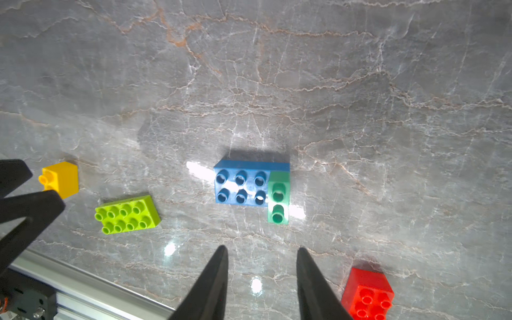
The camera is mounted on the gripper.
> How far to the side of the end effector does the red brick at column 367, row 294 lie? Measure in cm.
Right by 9.5 centimeters
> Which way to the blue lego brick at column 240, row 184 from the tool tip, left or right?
Left
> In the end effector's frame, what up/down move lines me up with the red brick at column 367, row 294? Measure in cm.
Down by 8.9 centimeters
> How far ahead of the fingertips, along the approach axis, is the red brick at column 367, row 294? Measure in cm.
~3.1 centimeters
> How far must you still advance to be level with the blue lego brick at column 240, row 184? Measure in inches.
~2.3 inches
